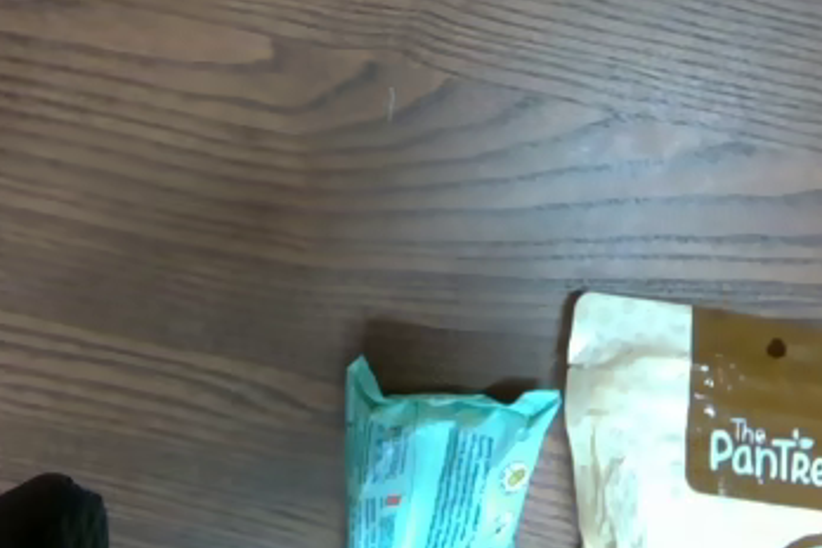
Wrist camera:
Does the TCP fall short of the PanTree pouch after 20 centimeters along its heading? No
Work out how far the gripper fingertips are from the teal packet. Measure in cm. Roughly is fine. 19
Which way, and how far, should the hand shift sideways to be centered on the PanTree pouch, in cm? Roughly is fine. right: 11
